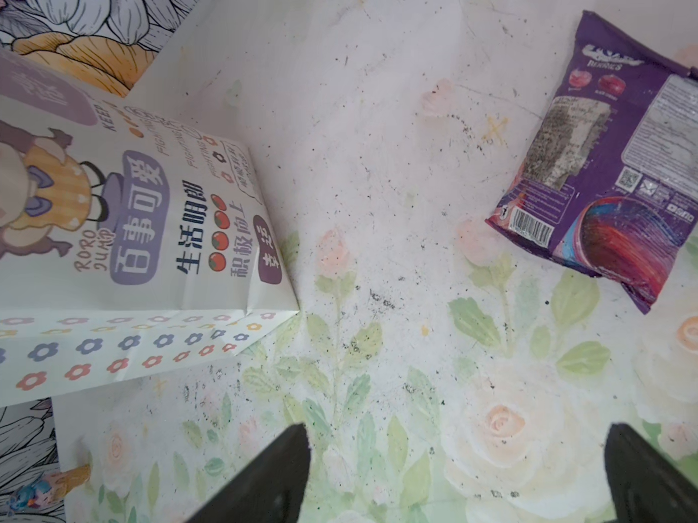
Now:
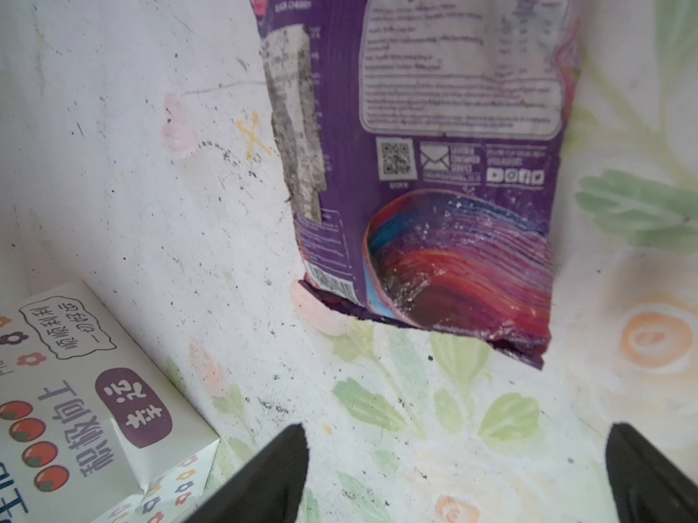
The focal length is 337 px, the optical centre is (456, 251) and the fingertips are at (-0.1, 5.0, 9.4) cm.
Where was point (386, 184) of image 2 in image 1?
[615, 188]
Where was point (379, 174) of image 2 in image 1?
[616, 181]
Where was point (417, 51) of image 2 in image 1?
[663, 142]
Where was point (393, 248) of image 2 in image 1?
[597, 219]
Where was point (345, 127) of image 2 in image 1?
[605, 154]
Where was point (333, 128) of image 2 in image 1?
[599, 151]
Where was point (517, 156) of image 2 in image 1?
[686, 205]
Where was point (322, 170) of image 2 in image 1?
[580, 166]
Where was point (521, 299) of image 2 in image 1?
[656, 270]
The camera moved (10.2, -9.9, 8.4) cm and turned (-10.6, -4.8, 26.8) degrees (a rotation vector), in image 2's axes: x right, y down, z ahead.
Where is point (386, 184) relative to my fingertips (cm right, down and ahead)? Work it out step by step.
Match in image 1: (615, 188)
Lens distortion: small
Corrected for the turn = (615, 188) rotated by (10.6, 4.8, -26.8) degrees = (597, 37)
Disparity in x = 597 - 386 = 211 px
Pixels from centre = 597 - 456 = 141 px
Depth = (focal length * move right - pixels from centre * move ahead) / disparity = (337 * 10.2 - 141 * 8.4) / 211 = (3437.4 - 1184.4) / 211 = 2253 / 211 = 10.7 cm
Right of the camera = (x - centre x) * depth / focal length = (386 - 456) * 10.7 / 337 = -2.2 cm
Down from the camera = (y - centre y) * depth / focal length = (184 - 251) * 10.7 / 337 = -2.1 cm
Offset = (right, down, depth) - fingertips = (-2.2, -2.1, 10.7) - (-0.1, 5.0, 9.4) = (-2.1, -7.1, 1.3) cm
Between the fingers? no
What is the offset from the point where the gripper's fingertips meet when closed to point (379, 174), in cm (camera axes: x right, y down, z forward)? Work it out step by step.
Match in image 1: (616, 181)
Lens distortion: small
Corrected for the turn = (616, 181) rotated by (10.6, 4.8, -26.8) degrees = (595, 28)
Disparity in x = 595 - 379 = 216 px
Pixels from centre = 595 - 456 = 139 px
Depth = (focal length * move right - pixels from centre * move ahead) / disparity = (337 * 10.2 - 139 * 8.4) / 216 = (3437.4 - 1167.6) / 216 = 2269.8 / 216 = 10.5 cm
Right of the camera = (x - centre x) * depth / focal length = (379 - 456) * 10.5 / 337 = -2.4 cm
Down from the camera = (y - centre y) * depth / focal length = (174 - 251) * 10.5 / 337 = -2.4 cm
Offset = (right, down, depth) - fingertips = (-2.4, -2.4, 10.5) - (-0.1, 5.0, 9.4) = (-2.3, -7.4, 1.1) cm
Between the fingers? no
